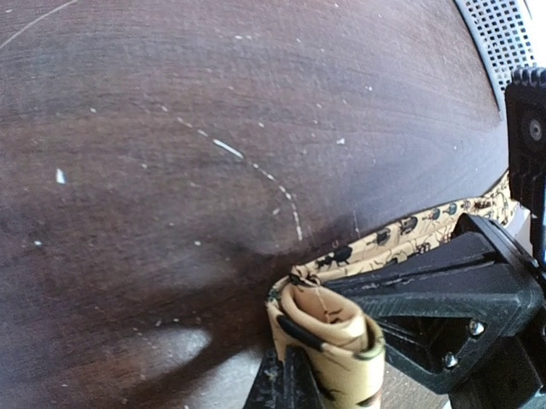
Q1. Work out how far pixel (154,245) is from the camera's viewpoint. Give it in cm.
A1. It's about 8.8 centimetres away.

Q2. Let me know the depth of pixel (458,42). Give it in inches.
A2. I'd estimate 11.0 inches.

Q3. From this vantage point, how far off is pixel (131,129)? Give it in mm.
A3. About 84 millimetres.

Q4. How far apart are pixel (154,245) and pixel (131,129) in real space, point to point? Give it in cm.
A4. Around 3.9 centimetres, point to point.

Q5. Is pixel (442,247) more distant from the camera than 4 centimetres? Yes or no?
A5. yes

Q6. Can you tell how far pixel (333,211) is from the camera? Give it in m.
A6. Roughly 0.134 metres.

